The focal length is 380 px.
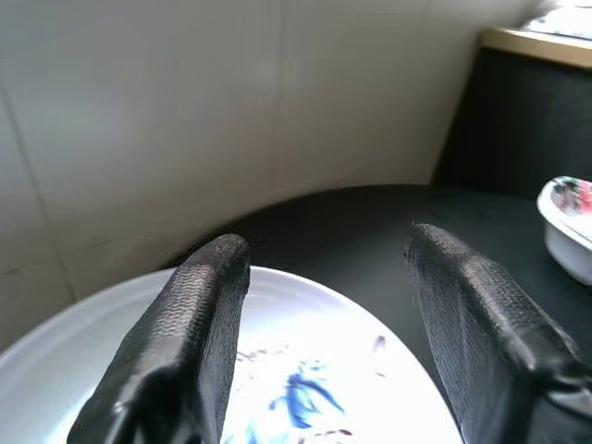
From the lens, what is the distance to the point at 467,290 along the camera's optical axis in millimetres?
69

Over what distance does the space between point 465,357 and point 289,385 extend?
0.148 meters

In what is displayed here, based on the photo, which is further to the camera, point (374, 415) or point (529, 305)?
point (374, 415)

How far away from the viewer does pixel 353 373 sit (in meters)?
0.202

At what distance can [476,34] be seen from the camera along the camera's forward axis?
51.0cm

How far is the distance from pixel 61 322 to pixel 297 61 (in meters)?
0.260

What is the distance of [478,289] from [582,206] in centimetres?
37.1

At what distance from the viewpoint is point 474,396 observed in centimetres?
6.8

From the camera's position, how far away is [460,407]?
0.243 feet

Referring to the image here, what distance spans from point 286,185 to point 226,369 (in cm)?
32.1

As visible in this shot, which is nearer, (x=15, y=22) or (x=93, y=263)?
(x=15, y=22)

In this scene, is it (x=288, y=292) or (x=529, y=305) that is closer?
(x=529, y=305)

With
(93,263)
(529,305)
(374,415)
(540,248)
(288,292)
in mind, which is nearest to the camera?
(529,305)

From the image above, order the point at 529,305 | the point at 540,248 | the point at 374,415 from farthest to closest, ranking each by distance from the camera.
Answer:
1. the point at 540,248
2. the point at 374,415
3. the point at 529,305

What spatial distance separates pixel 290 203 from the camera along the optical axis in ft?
1.274

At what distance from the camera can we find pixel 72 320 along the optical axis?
19.4 centimetres

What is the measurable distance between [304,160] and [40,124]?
23.2 centimetres

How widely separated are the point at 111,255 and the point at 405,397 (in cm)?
23.6

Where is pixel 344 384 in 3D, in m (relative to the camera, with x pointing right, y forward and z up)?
(0.026, 0.199, -0.089)

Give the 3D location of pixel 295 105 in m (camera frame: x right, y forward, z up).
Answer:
(-0.001, 0.345, 0.103)

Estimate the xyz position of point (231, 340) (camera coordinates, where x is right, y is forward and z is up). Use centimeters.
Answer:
(-1.4, 8.0, -2.6)

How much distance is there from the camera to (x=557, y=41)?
0.461 meters

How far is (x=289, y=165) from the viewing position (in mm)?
378
